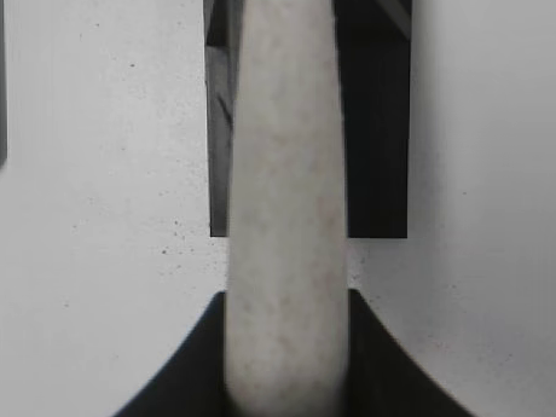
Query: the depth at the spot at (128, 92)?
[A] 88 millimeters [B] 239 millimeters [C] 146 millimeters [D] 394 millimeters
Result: [B] 239 millimeters
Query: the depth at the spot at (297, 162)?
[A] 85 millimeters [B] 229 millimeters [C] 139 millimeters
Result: [A] 85 millimeters
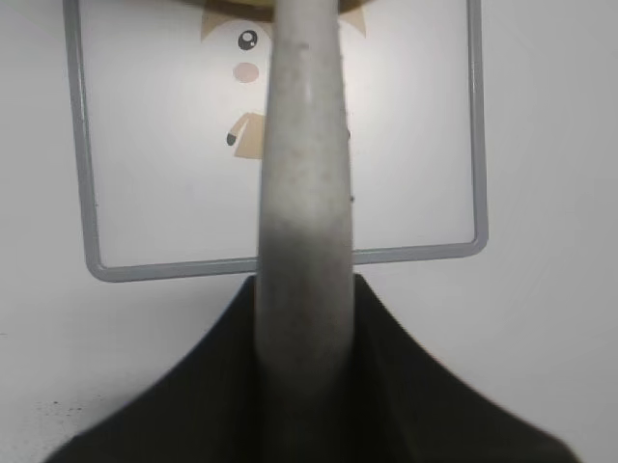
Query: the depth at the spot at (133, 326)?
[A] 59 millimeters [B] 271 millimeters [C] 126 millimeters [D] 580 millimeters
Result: [B] 271 millimeters
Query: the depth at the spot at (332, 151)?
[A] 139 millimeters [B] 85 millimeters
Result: [B] 85 millimeters
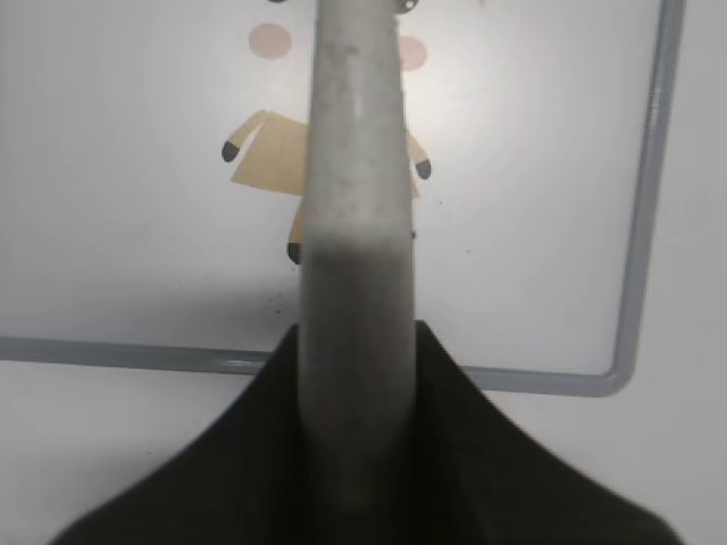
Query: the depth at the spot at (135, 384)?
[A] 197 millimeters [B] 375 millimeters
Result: [A] 197 millimeters
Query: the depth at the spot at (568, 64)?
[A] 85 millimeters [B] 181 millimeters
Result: [B] 181 millimeters
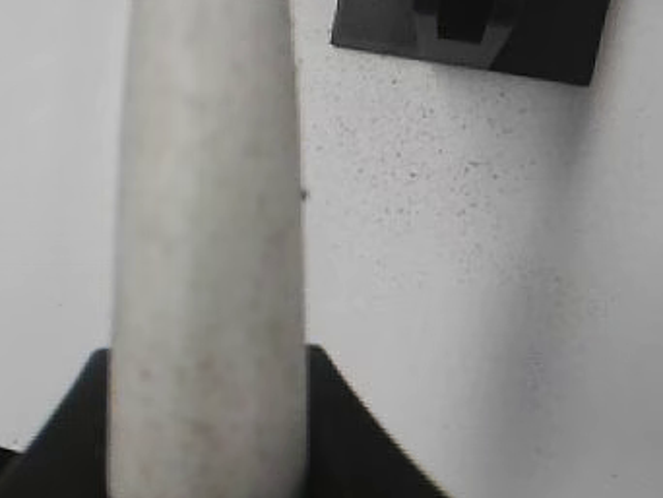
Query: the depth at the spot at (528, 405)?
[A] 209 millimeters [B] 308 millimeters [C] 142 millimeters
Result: [B] 308 millimeters
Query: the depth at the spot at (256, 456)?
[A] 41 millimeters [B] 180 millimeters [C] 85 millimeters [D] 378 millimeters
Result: [C] 85 millimeters
